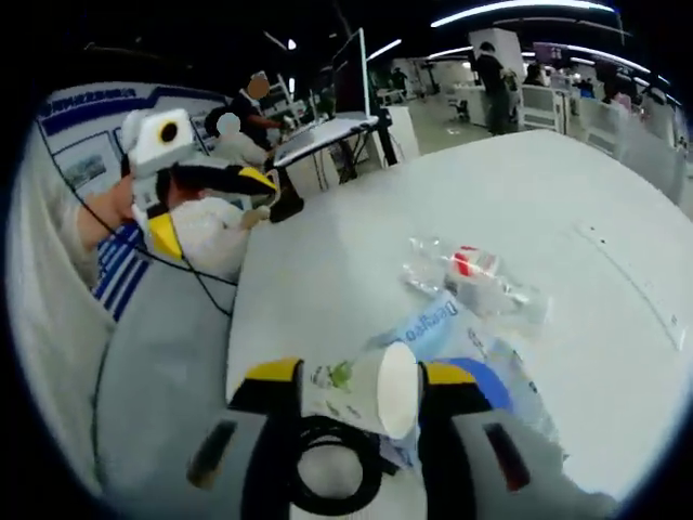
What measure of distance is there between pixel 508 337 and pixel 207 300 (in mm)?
449

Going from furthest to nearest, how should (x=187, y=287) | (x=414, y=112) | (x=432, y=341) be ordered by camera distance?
(x=414, y=112)
(x=187, y=287)
(x=432, y=341)

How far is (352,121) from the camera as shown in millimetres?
494

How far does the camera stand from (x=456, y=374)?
0.285ft

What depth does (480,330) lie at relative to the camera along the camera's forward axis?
7.43 inches

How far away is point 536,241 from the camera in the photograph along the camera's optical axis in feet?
0.82

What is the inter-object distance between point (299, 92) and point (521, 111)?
3.86 meters

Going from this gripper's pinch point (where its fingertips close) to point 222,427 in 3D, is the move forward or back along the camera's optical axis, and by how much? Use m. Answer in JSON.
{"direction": "back", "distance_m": 0.080}

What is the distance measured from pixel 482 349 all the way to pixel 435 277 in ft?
0.29

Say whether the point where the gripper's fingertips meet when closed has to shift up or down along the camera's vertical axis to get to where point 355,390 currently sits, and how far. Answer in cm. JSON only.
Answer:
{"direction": "down", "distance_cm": 3.0}

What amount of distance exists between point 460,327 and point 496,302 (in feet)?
0.14

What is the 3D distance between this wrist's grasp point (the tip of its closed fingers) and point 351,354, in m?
0.12

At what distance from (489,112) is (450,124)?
36.71 inches

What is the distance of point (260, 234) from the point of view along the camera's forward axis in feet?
1.73

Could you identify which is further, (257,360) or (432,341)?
(257,360)

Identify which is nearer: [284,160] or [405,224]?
[405,224]

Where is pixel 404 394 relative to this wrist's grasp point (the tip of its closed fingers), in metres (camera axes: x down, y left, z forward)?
(0.042, -0.024, 0.017)

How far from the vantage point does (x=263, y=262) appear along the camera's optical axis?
42.5cm

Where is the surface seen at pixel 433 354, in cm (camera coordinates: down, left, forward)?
(8.7, -7.3, 19.5)

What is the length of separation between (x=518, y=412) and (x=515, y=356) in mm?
52

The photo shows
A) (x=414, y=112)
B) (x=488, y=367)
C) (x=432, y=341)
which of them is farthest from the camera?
(x=414, y=112)

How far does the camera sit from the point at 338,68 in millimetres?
507

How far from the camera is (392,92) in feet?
14.29

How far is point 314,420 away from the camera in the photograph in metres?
0.18

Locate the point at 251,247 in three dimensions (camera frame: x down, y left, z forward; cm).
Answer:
(-3.7, 24.9, 49.5)

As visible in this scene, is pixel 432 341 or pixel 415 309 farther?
pixel 415 309

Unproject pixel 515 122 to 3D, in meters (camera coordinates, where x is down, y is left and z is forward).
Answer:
(-2.006, -2.269, 2.175)
